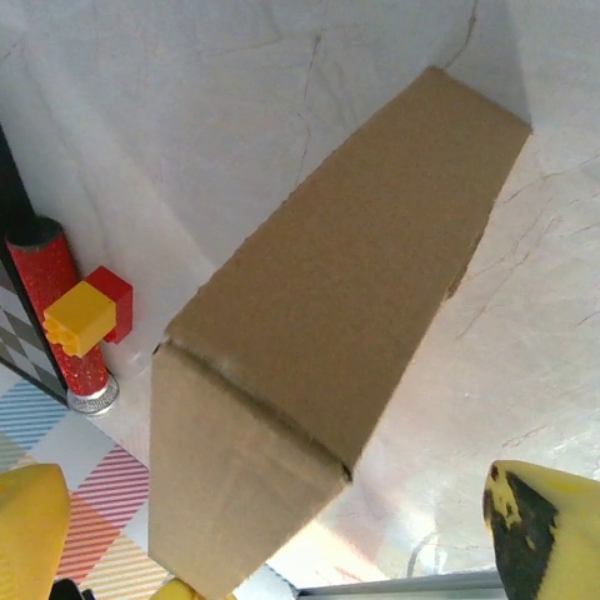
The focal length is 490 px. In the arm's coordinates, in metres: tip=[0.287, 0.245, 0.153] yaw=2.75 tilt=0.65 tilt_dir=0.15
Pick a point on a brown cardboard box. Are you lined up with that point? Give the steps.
Brown cardboard box: at (279, 365)
Where the gripper would land if it went straight down: (275, 485)
Offset right in the image ≈ -0.005 m
Offset up in the image ≈ 0.024 m
Image right, in the arm's axes = (cos(yaw), sin(yaw)) = (cos(2.75), sin(2.75)) = (-0.924, 0.382)
Image up, in the arm's axes = (-sin(yaw), cos(yaw)) = (-0.382, -0.924)
Move = offset right × image right + offset up × image up = -0.005 × (-0.924, 0.382) + 0.024 × (-0.382, -0.924) = (-0.005, -0.024) m
Goal = tip + move = (0.287, 0.245) + (-0.005, -0.024) = (0.282, 0.221) m
Distance to move = √((-0.005)² + (-0.024)²) = 0.025 m
Lined up (within 0.02 m)? 0.025 ≥ 0.02, so no
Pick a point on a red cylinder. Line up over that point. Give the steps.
Red cylinder: at (38, 244)
Where the gripper would land if it went straight down: (275, 485)
Offset right in the image ≈ -0.273 m
Offset up in the image ≈ -0.126 m (measured parallel to the ground, though from here the point appears above the landing spot)
Image right, in the arm's axes = (cos(yaw), sin(yaw)) = (cos(2.75), sin(2.75)) = (-0.924, 0.382)
Image up, in the arm's axes = (-sin(yaw), cos(yaw)) = (-0.382, -0.924)
Move = offset right × image right + offset up × image up = -0.273 × (-0.924, 0.382) + (-0.126) × (-0.382, -0.924) = (0.300, 0.012) m
Goal = tip + move = (0.287, 0.245) + (0.300, 0.012) = (0.587, 0.257) m
Distance to move = √(0.300² + 0.012²) = 0.300 m
Lined up before moving (within 0.02 m)? 0.300 ≥ 0.02, so no
